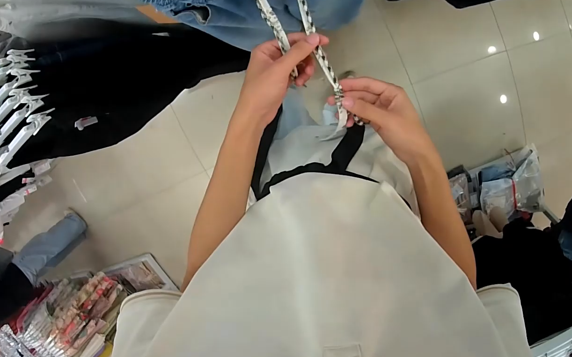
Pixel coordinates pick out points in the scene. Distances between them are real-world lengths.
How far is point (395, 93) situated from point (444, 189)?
0.493 feet

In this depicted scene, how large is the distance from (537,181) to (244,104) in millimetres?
1605

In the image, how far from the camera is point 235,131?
0.347 meters

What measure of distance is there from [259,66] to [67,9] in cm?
45.8

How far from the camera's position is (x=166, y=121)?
5.104 ft

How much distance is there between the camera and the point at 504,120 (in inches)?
47.57

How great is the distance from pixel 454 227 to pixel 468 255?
5.8 cm

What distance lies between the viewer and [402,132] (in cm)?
34.2

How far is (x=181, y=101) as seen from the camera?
4.862ft

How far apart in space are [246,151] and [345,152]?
0.143 meters

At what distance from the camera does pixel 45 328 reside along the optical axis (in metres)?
1.167

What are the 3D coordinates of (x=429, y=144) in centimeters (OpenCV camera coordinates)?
(19.0, -4.5, 34.6)

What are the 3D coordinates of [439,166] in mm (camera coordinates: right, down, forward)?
(209, -16, 350)

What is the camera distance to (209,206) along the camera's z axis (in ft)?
1.239

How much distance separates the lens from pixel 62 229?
1842mm

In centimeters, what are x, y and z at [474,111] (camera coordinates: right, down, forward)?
(96.2, -33.6, 120.4)

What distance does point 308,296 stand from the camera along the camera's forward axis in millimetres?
225
